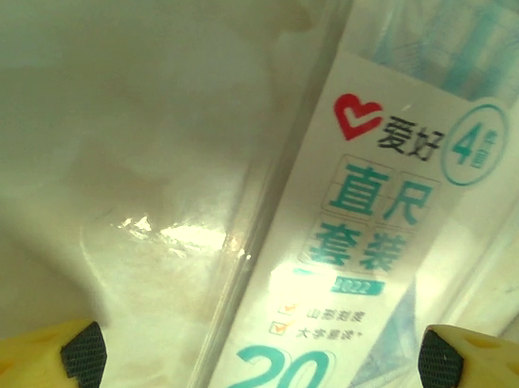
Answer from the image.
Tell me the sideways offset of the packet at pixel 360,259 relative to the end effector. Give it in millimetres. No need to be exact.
right by 27 millimeters
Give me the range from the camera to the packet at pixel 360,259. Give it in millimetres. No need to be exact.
102 millimeters
